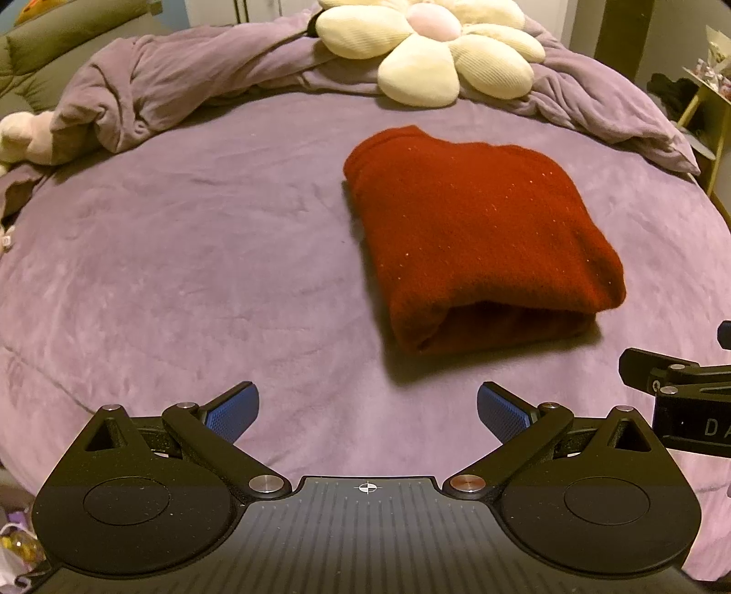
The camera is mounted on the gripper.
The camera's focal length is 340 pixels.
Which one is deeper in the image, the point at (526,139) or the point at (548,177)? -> The point at (526,139).
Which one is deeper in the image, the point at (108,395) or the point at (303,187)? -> The point at (303,187).
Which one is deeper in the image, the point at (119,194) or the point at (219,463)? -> The point at (119,194).
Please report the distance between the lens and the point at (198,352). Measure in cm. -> 29.8 cm.
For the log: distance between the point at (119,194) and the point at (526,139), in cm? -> 73.4 cm.
